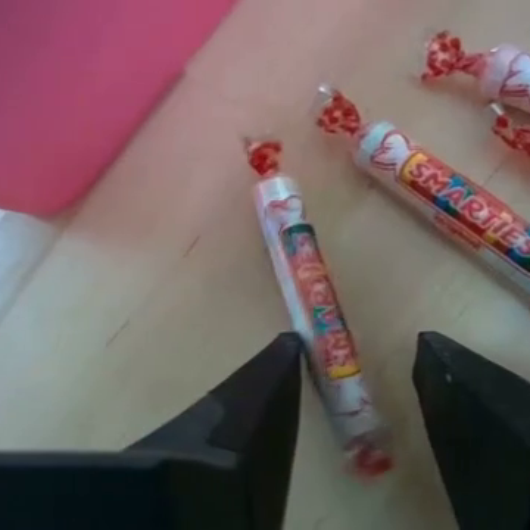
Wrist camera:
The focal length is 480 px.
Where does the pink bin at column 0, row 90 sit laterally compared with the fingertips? left: 7.6 centimeters
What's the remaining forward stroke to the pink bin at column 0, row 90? 0.8 centimeters
